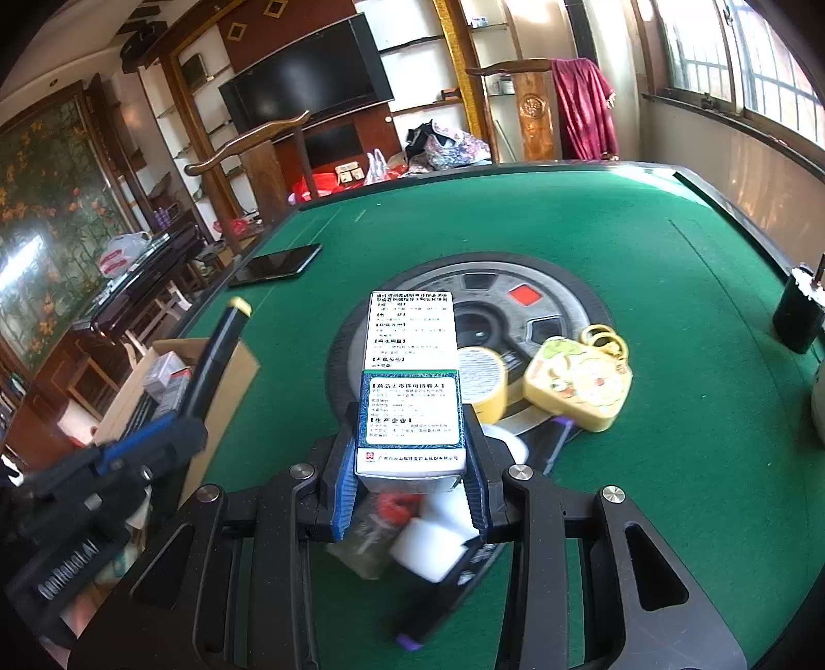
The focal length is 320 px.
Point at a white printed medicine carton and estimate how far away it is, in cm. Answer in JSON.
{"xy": [413, 382], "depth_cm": 10.5}
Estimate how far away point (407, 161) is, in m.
1.783
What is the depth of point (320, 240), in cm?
46.3
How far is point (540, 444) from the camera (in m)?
0.161
